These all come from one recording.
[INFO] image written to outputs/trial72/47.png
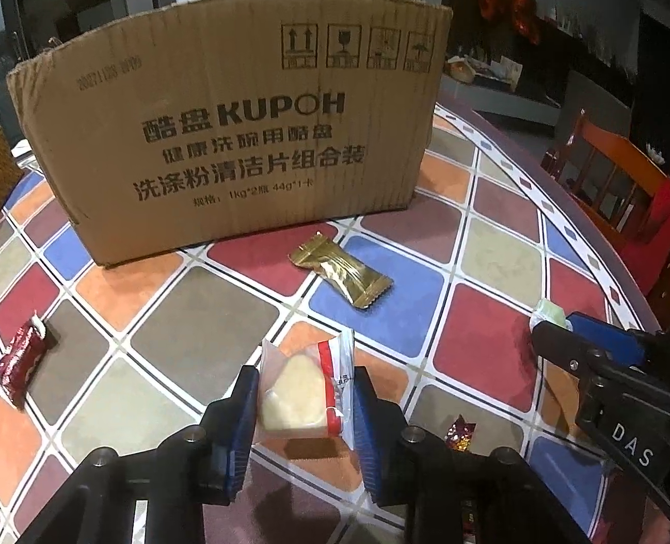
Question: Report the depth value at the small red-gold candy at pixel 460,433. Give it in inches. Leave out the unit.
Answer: 4.8

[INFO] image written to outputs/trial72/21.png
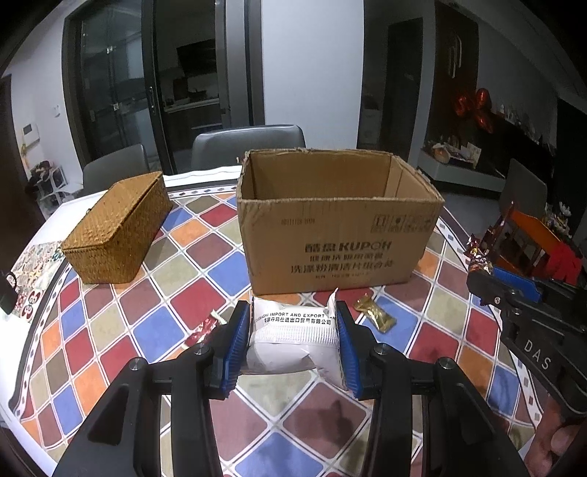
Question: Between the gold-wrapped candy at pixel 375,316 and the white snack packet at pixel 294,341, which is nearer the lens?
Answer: white snack packet

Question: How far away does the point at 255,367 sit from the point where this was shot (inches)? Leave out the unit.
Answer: 3.7

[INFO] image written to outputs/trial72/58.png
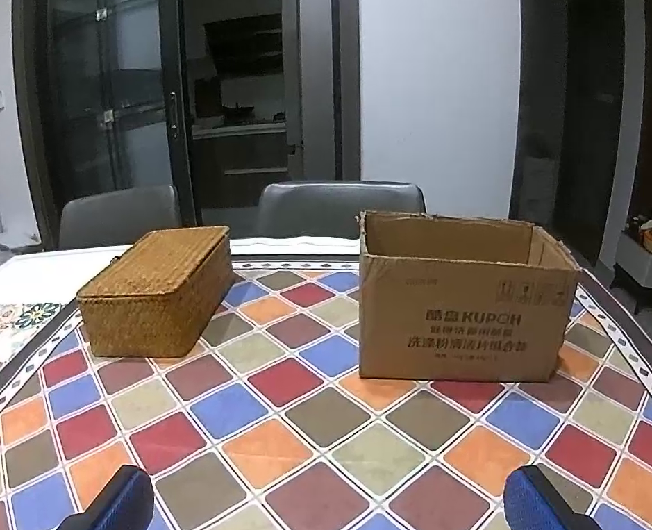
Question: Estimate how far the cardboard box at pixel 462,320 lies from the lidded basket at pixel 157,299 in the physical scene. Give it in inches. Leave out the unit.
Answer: 13.9

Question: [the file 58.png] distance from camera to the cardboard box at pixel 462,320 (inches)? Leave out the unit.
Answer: 16.7

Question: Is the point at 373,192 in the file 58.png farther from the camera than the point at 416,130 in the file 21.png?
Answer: no

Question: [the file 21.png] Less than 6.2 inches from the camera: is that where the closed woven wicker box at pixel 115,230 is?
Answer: no

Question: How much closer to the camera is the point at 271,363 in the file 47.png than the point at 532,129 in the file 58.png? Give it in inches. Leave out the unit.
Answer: 131.9

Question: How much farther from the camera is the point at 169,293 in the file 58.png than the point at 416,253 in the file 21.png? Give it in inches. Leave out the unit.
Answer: 8.7

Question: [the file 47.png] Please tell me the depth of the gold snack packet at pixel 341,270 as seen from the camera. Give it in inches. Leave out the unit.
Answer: 7.2

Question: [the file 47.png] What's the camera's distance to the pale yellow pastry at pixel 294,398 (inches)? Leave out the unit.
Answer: 4.3

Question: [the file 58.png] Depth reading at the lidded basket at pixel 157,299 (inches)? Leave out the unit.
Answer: 19.3

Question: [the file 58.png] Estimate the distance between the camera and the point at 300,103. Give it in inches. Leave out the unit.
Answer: 69.4

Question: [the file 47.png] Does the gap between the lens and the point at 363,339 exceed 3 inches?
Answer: yes

